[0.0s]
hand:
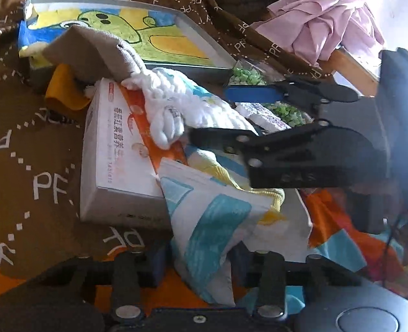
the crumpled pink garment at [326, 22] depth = 50 cm.
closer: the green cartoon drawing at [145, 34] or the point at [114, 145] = The point at [114, 145].
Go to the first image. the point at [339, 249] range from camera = 25 cm.
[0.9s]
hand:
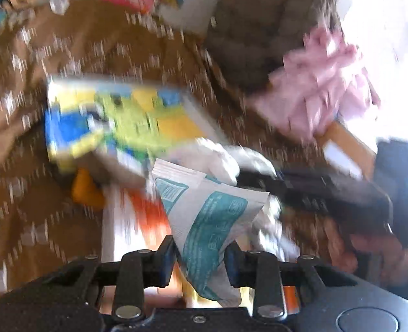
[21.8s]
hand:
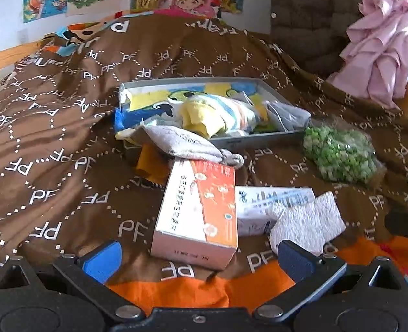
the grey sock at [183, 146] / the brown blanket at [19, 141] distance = 22 cm.
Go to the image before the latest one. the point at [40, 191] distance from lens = 25 cm.
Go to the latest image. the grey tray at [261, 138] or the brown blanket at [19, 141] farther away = The grey tray.
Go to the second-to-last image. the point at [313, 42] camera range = 66 cm.
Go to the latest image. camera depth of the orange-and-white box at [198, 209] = 24 cm.
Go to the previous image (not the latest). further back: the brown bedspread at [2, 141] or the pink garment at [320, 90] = The pink garment.
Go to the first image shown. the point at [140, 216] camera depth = 16 cm.
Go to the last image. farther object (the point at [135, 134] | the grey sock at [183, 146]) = The point at [135, 134].
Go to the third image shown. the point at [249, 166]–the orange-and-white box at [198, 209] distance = 16 cm.
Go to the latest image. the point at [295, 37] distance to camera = 75 cm.
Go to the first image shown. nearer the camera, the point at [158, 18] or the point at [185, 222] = The point at [185, 222].
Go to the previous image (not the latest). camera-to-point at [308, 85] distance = 62 cm.
